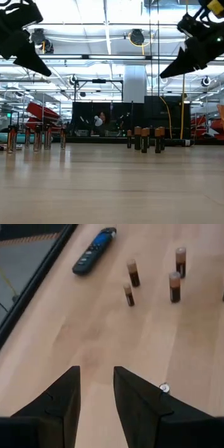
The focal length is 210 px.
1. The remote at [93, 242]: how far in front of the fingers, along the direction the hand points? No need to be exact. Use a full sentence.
The forward offset of the remote at [93, 242] from the gripper's fingertips along the approach axis is 382mm.
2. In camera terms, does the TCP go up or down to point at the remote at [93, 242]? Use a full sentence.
In image space, the end effector points at the remote at [93, 242] after moving up.
